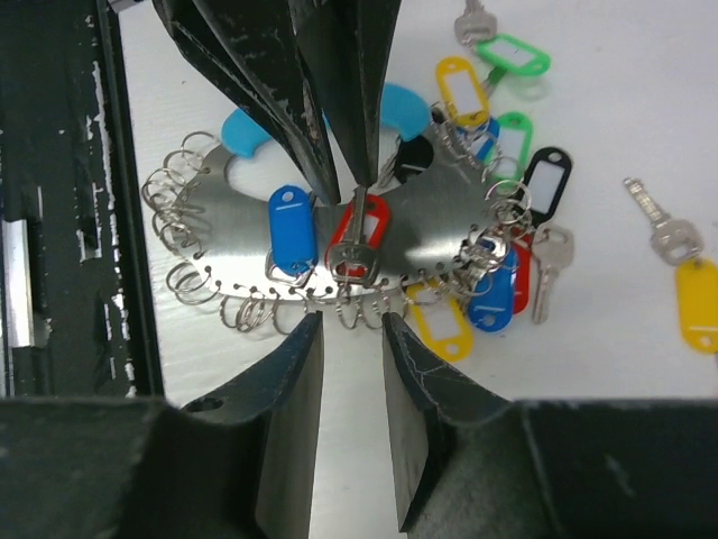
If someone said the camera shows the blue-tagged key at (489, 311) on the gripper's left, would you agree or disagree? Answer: Disagree.
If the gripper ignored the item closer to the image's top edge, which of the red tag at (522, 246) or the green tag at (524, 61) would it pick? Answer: The red tag.
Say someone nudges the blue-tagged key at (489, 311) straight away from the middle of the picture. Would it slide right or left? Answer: Right.
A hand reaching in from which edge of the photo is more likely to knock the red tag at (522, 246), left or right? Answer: Right.
